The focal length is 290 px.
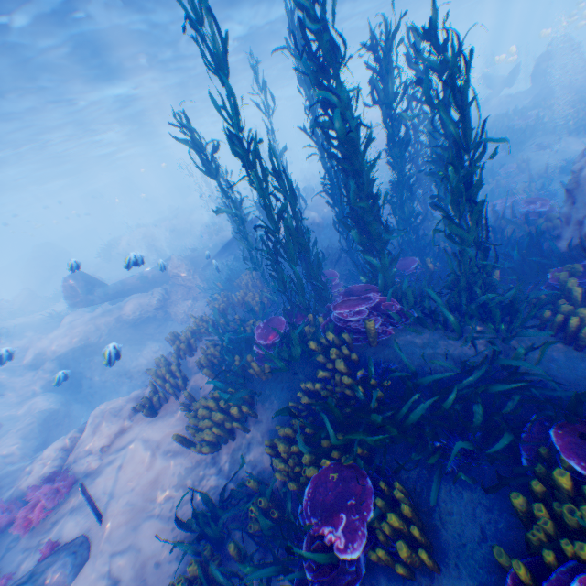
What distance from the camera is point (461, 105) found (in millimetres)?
4711

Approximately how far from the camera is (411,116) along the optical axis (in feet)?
20.4

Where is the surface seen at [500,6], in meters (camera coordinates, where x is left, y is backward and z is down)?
(-36.21, -51.16, -49.96)

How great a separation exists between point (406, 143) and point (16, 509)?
1344cm

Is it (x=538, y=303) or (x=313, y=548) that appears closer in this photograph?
(x=313, y=548)

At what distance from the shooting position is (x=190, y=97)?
29.2 metres

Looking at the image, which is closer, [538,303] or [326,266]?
[538,303]

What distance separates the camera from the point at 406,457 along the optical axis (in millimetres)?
4504

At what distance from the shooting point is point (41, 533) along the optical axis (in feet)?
21.1

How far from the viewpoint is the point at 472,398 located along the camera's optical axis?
457 cm

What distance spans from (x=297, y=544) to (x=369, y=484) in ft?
4.34

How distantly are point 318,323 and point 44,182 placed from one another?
4957cm

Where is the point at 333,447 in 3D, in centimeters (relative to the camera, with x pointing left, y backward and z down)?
(-68, -486, 256)

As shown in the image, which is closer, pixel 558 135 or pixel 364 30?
pixel 558 135

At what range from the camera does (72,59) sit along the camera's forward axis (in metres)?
14.9

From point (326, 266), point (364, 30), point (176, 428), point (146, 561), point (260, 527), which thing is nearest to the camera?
point (260, 527)

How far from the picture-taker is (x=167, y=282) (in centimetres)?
1708

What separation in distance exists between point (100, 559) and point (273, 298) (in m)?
7.10

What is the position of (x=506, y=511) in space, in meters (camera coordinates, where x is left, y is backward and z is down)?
(-2.61, -3.58, 2.67)

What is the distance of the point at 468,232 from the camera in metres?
5.36

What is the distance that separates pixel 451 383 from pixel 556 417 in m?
1.45

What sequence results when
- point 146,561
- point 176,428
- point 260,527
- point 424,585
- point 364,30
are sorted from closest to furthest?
point 424,585 → point 260,527 → point 146,561 → point 176,428 → point 364,30

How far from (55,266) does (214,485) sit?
4082 centimetres
